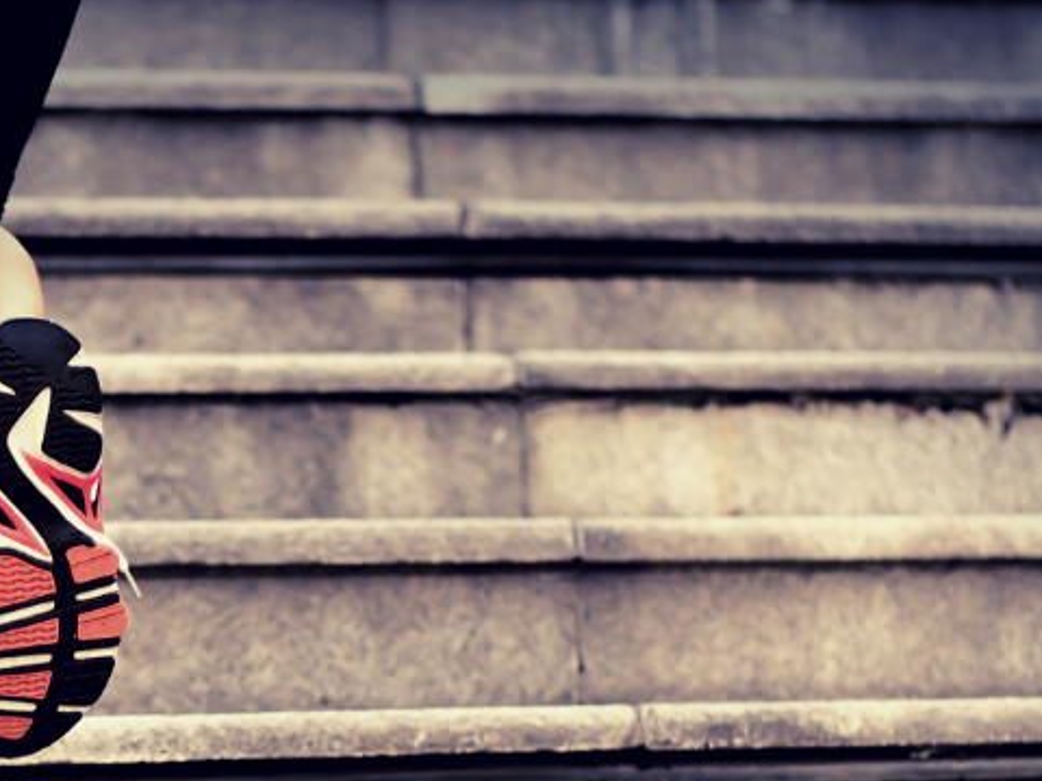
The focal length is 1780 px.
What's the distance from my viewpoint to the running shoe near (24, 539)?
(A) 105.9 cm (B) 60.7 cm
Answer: (A) 105.9 cm
